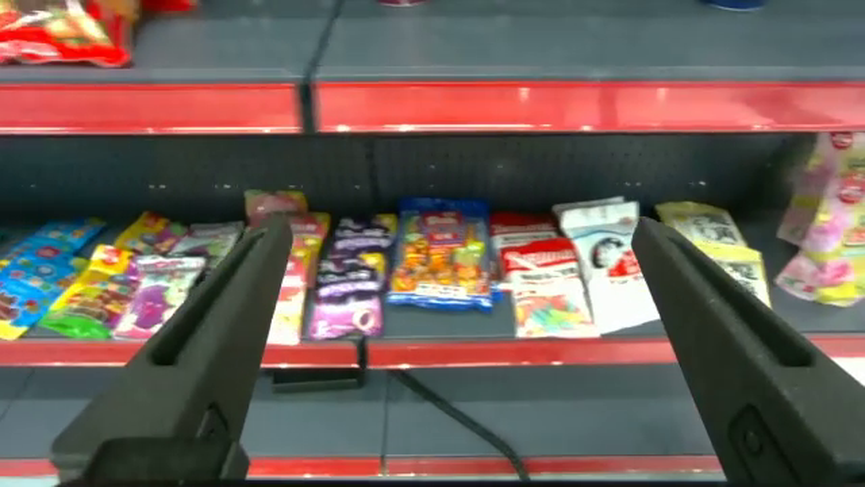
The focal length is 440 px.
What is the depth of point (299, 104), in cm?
37.0
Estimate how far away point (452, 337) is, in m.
0.663
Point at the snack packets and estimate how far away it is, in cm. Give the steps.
Pixel: (433, 257)
Edges: (396, 251), (488, 256)
Size in pixels = √((488 − 396)² + (256 − 251)²) = 92 px
True size ≈ 15.2 cm
Distance = focal length × true size ÷ size in pixels = 440 × 15.2 ÷ 92 = 72.7 cm
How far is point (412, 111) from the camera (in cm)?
37.1
